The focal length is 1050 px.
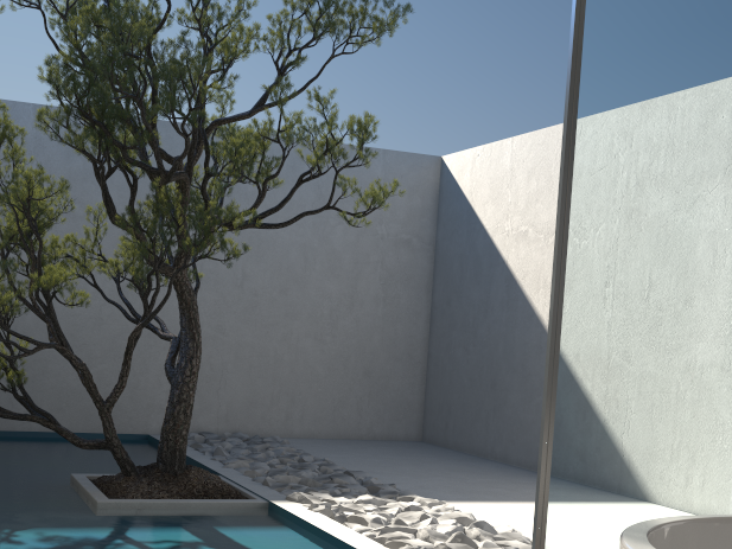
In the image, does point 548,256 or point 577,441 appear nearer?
point 577,441

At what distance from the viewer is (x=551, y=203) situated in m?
8.54

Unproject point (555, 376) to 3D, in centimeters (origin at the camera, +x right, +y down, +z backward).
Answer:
(68, 37, -382)

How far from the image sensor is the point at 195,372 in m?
6.22

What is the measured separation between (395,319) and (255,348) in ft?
4.70

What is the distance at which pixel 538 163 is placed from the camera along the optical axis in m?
8.77

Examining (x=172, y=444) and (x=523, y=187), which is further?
(x=523, y=187)

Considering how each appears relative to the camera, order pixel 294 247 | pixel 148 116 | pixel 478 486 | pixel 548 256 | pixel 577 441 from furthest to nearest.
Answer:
pixel 294 247, pixel 548 256, pixel 478 486, pixel 148 116, pixel 577 441

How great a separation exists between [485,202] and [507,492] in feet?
10.5

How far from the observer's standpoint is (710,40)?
4.13m

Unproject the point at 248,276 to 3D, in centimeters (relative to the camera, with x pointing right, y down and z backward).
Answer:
(-106, 2, -949)

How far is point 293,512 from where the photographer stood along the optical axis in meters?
5.69

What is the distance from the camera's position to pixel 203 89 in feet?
16.7

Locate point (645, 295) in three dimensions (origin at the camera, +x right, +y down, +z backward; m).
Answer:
(1.04, 0.08, -4.00)

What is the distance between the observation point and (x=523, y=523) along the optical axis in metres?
5.90

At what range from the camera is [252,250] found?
951cm

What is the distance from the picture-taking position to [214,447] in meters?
8.24

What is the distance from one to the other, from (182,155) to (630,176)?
7.60 feet

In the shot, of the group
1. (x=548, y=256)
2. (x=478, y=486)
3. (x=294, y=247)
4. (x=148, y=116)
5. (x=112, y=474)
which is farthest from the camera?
(x=294, y=247)

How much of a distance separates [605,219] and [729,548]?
2086 mm

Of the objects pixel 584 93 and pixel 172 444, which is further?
pixel 172 444

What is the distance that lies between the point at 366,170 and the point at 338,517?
4964mm

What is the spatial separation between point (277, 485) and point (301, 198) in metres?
3.77
